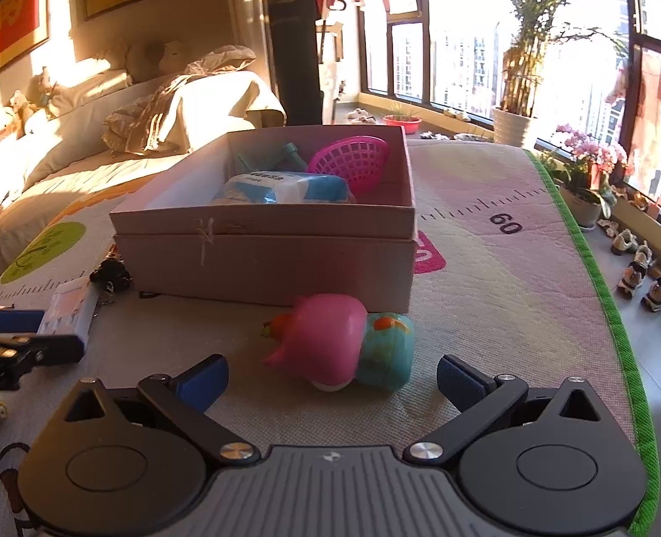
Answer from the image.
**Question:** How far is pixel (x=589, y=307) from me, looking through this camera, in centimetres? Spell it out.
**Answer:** Seventeen centimetres.

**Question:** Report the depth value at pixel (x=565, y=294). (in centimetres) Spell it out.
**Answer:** Eighteen centimetres.

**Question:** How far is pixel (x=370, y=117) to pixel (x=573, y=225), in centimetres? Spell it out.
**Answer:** Three hundred sixteen centimetres.

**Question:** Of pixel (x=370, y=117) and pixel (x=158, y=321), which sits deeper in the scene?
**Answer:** Pixel (x=370, y=117).

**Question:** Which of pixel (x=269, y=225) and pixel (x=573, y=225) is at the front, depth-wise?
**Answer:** Pixel (x=269, y=225).

